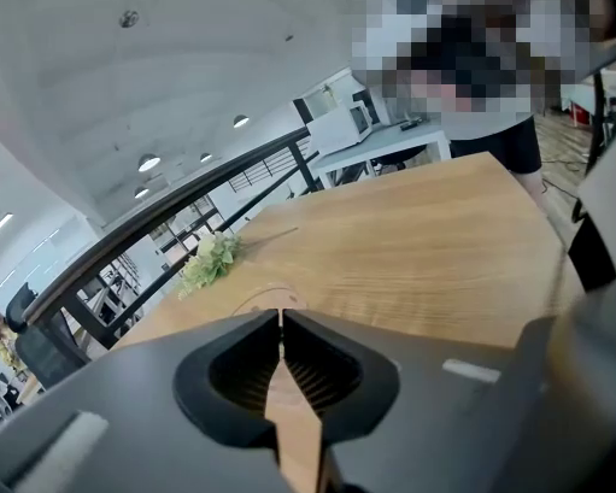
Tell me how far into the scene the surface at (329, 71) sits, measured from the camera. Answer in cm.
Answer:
383.9
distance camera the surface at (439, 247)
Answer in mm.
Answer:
236
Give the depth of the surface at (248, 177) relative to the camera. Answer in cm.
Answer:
671.5
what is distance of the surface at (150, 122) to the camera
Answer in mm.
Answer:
2891
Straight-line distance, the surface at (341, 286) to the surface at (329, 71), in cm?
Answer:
617.6
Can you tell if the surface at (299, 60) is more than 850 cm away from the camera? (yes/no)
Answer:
No
